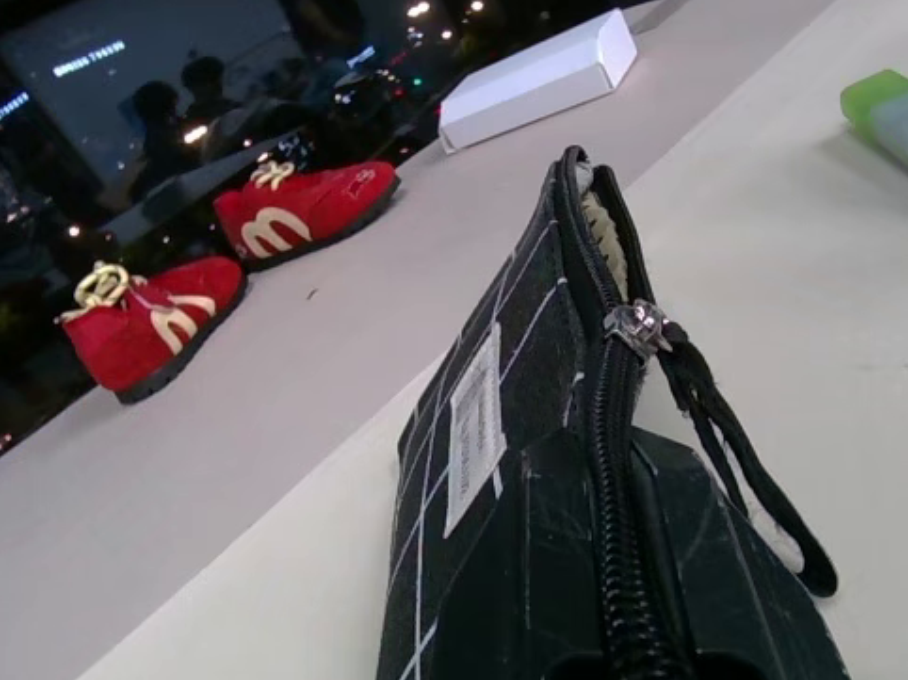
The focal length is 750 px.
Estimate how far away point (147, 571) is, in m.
0.32
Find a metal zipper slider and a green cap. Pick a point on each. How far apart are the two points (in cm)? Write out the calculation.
Metal zipper slider: pixel (637, 323), depth ~ 11.5 cm
Green cap: pixel (875, 89), depth ~ 31.1 cm
Offset in the image plane ~ 17.8 cm
Depth offset = 31.1 - 11.5 = 19.6 cm
Distance = sqrt(offset in the image plane**2 + depth offset**2) = sqrt(17.8**2 + 19.6**2) = 26.5 cm
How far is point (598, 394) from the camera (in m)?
0.10
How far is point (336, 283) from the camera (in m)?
0.53
